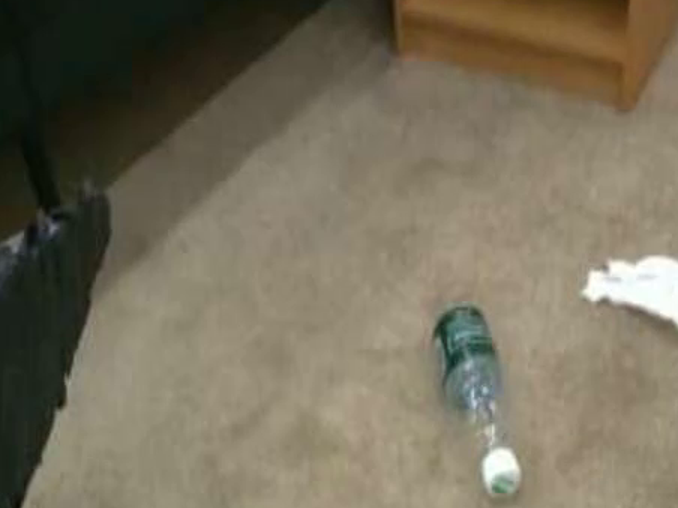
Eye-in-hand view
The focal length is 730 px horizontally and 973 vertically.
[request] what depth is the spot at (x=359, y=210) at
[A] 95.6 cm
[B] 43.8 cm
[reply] A
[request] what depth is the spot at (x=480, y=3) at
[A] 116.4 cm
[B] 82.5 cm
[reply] A
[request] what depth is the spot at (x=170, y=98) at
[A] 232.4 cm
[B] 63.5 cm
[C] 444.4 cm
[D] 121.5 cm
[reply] D
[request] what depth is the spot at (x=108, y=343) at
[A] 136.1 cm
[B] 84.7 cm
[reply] B
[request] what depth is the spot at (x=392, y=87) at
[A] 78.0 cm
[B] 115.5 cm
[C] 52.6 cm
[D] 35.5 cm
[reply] B
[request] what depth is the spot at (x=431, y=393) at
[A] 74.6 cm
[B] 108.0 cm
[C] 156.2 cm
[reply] A
